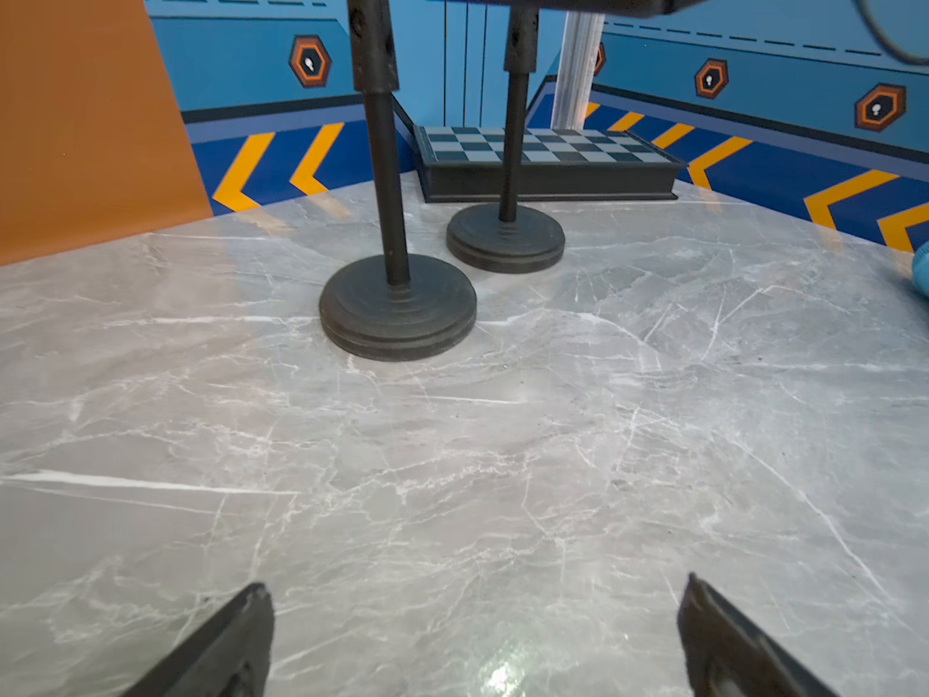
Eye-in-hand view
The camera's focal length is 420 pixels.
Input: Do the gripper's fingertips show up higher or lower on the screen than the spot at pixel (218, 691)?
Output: higher
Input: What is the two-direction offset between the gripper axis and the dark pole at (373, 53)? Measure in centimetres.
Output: left by 5.3 centimetres and up by 12.5 centimetres
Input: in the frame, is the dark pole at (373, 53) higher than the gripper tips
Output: yes
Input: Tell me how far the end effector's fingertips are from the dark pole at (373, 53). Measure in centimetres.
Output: 23.7 centimetres
